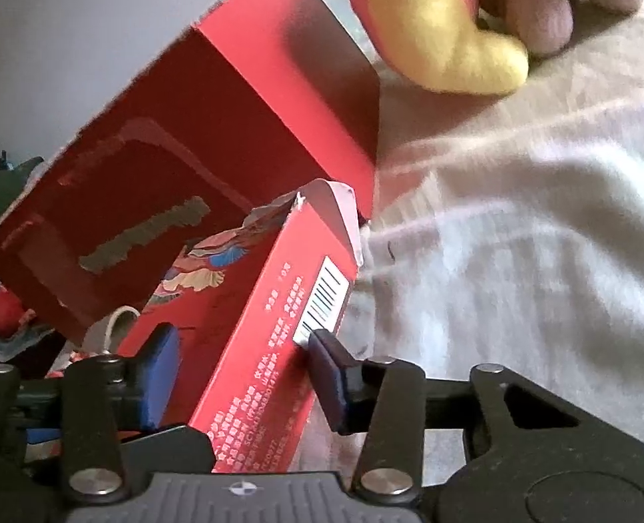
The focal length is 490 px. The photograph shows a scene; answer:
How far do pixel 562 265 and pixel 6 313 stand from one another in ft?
2.669

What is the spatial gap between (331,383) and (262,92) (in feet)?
0.476

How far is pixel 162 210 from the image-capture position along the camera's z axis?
25.6 cm

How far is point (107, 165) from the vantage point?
240 millimetres

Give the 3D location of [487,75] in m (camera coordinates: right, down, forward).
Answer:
(0.085, -0.090, 0.227)

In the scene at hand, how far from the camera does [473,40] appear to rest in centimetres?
21.9

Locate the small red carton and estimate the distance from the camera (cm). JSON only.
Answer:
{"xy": [278, 316], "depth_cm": 13.4}

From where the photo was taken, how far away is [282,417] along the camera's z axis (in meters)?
0.126

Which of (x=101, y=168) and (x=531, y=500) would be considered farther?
(x=101, y=168)

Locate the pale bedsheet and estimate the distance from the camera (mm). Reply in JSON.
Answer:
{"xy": [577, 250], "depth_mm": 149}

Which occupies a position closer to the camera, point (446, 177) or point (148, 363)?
point (148, 363)

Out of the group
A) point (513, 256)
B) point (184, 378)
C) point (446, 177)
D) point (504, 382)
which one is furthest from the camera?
point (446, 177)

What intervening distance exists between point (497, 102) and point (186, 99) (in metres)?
0.157

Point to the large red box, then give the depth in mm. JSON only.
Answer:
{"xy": [218, 156], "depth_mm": 228}

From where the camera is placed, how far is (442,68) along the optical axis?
22.7 cm

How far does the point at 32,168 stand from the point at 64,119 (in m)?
0.147

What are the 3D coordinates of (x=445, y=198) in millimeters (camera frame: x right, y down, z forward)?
(54, -26, 210)

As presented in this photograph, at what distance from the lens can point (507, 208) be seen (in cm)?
18.3

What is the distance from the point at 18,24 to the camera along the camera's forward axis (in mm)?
754

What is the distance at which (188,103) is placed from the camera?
21.0 centimetres
